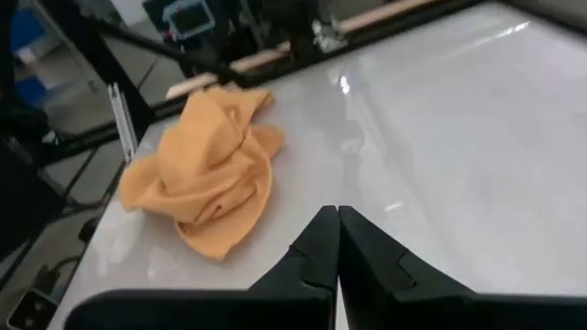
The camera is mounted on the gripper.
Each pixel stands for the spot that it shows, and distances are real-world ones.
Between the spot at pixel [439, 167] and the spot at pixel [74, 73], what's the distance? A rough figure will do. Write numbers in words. one hundred eighty-five inches
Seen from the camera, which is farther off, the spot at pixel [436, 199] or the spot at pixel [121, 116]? the spot at pixel [121, 116]
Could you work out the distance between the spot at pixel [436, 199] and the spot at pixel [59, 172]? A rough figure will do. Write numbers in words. one hundred twenty-eight inches
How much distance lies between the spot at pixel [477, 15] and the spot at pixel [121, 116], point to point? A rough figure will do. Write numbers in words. twenty-seven inches
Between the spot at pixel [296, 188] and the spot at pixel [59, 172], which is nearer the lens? the spot at pixel [296, 188]
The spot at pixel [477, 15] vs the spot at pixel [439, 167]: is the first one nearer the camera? no
